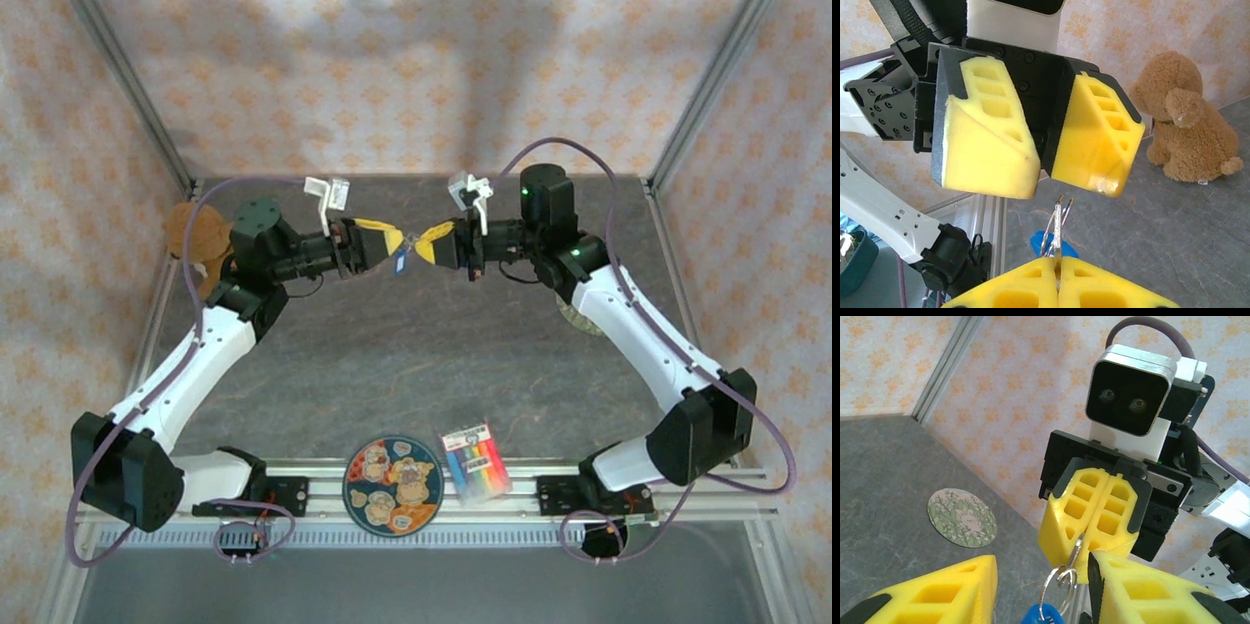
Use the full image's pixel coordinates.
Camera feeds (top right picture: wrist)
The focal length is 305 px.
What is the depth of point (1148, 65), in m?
0.51
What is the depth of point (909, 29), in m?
0.20
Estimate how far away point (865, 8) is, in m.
0.57
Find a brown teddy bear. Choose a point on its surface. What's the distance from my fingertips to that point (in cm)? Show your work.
Where the fingertips would meet: at (1061, 273), depth: about 9.3 cm
Brown teddy bear: at (1187, 126), depth: about 43.9 cm
Forward = object depth - fingertip depth = 43.9 - 9.3 = 34.6 cm
Right of the fingertips: about 18.4 cm
Down from the fingertips: about -8.2 cm
Total distance = sqrt(forward^2 + right^2 + down^2) = sqrt(34.6^2 + 18.4^2 + (-8.2)^2) = 40.0 cm
